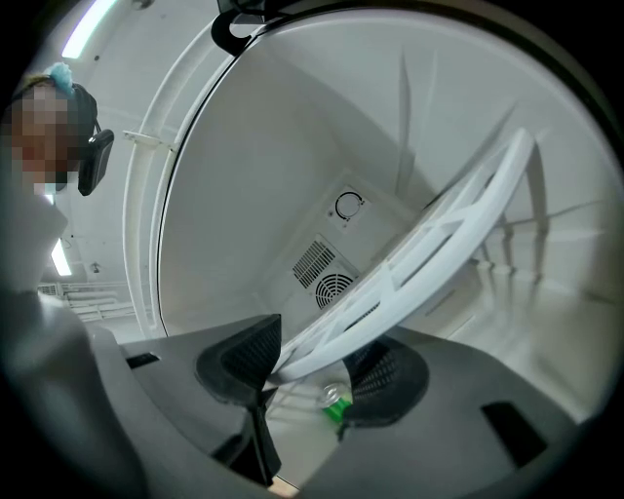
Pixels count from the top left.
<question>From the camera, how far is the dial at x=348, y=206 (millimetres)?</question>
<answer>221</answer>
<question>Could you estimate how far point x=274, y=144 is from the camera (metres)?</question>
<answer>0.117</answer>
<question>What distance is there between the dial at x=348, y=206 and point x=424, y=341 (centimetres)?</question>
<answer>20.1</answer>
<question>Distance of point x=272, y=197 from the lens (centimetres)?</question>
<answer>16.7</answer>
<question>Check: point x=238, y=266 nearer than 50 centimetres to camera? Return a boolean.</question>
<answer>True</answer>
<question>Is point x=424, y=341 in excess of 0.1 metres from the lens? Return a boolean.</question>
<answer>False</answer>
